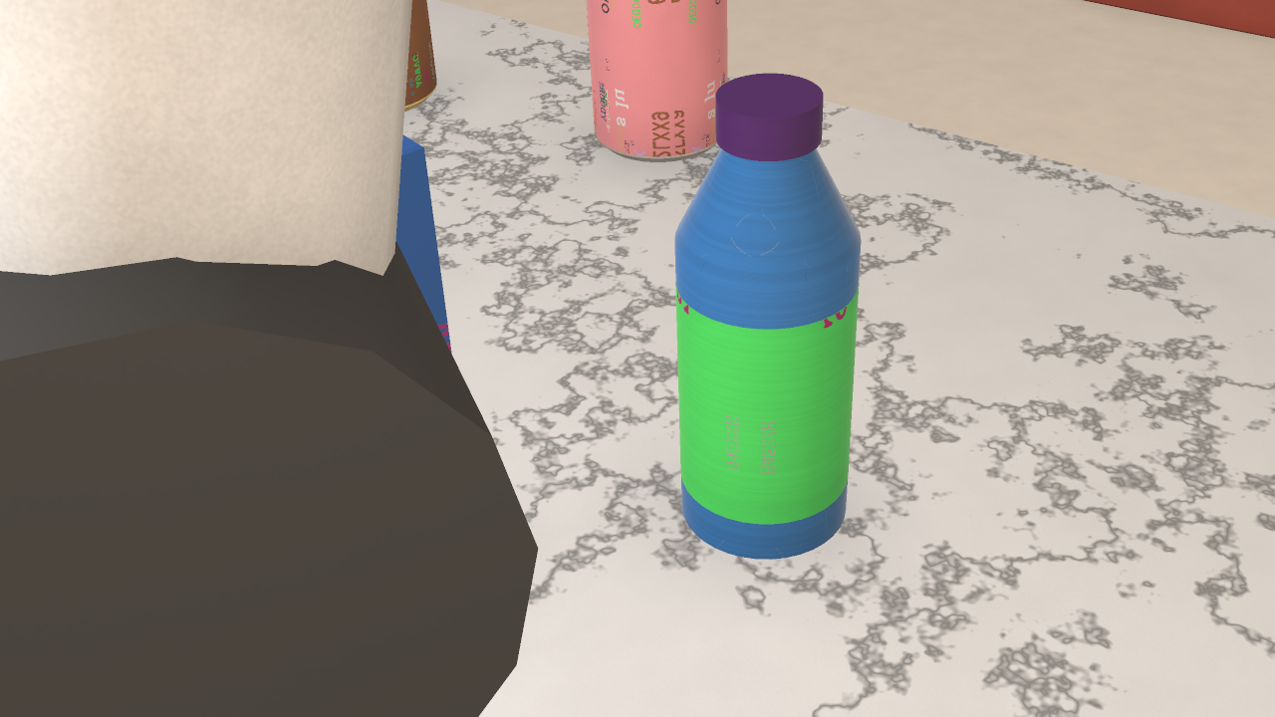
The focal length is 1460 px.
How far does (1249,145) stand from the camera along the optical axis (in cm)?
240.2

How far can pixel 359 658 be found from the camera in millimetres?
203

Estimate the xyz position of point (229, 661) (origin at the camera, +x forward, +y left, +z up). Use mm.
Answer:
(195, 55, -41)

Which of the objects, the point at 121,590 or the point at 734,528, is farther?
the point at 734,528

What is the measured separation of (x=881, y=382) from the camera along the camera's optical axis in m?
0.55

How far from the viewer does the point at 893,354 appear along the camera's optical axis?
561 mm

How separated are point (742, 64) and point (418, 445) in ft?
8.66

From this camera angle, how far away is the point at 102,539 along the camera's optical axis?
178mm

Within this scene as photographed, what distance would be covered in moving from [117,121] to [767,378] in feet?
0.92

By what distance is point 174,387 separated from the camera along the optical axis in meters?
0.17

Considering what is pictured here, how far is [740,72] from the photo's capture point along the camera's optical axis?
2.72 m

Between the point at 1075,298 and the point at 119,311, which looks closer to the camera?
the point at 119,311

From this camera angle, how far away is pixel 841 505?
47.5cm

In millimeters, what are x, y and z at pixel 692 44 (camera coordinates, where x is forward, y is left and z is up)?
(667, -25, 144)

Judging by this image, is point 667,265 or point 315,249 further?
point 667,265

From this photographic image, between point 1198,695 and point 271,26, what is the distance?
345mm
